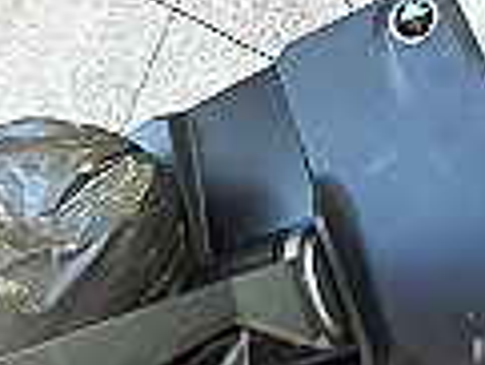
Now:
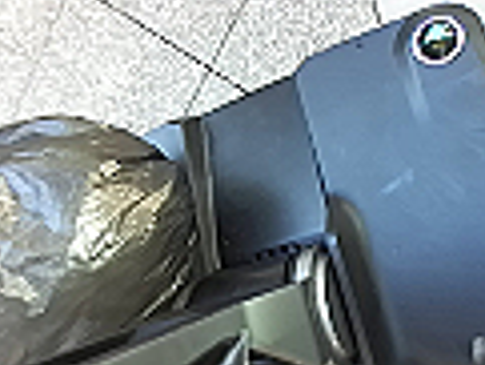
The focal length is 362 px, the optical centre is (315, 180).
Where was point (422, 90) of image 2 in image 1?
[402, 69]
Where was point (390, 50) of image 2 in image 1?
[369, 32]
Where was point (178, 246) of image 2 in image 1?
[165, 234]
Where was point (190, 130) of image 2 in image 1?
[175, 125]
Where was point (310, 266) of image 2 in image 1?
[298, 246]
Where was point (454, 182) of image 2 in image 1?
[437, 157]
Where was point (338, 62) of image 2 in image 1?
[320, 46]
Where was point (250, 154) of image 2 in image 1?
[237, 145]
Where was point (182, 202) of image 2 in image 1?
[165, 191]
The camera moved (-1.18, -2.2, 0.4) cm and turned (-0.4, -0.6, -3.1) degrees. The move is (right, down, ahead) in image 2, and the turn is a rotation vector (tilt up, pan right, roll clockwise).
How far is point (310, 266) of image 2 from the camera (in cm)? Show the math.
In image 1: (298, 246)
Lens distortion: small
Corrected for the turn = (298, 246) rotated by (0.4, 0.6, 3.1) degrees = (298, 242)
Parallax in y = 242 - 266 = -24 px
Pixels from centre = 242 - 180 = 62 px
Depth = (focal length * move down - pixels from centre * move ahead) / parallax = (362 * (-2.2) - 62 * 0.4) / (-24) = (-796.4 - 24.8) / (-24) = -821.2 / (-24) = 34.2 cm
